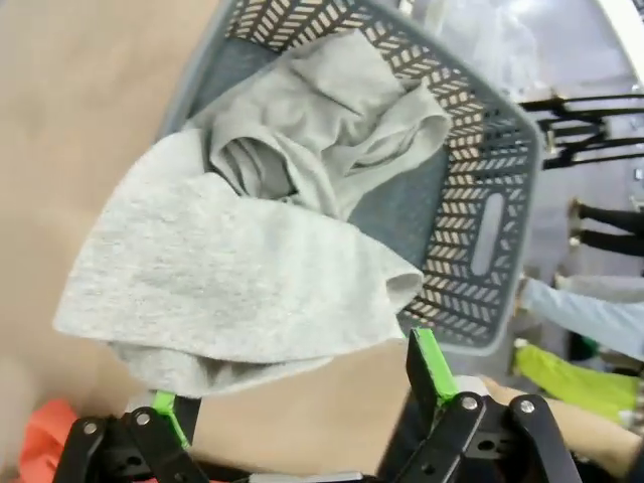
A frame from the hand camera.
**Question:** Out of the spot at (263, 64) and the spot at (467, 76), which one is the farther away?
(a) the spot at (263, 64)
(b) the spot at (467, 76)
**Answer:** a

**Question:** am i right that the spot at (573, 43) is further from camera than the spot at (111, 13)
(a) No
(b) Yes
**Answer:** b

**Question:** the depth at the spot at (201, 304)?
(a) 4 cm
(b) 7 cm
(c) 12 cm
**Answer:** c

**Question:** Not the pixel distance, the real one: how far is the spot at (263, 64) from the spot at (111, 13)?
(a) 22 cm
(b) 15 cm
**Answer:** b

**Question:** Tell me the distance from the camera to the spot at (396, 16).
(a) 22 cm
(b) 31 cm
(c) 44 cm
**Answer:** a

**Question:** Estimate the distance from the camera to the spot at (65, 387).
(a) 109 cm
(b) 25 cm
(c) 52 cm
**Answer:** b

**Question:** How far apart are the spot at (65, 387) and the spot at (396, 16) in real space, point to point?
(a) 63 cm
(b) 40 cm
**Answer:** b

**Question:** Please compute the straight-line distance between the spot at (201, 304) and the spot at (467, 76).
(a) 27 cm
(b) 8 cm
(c) 15 cm
**Answer:** a

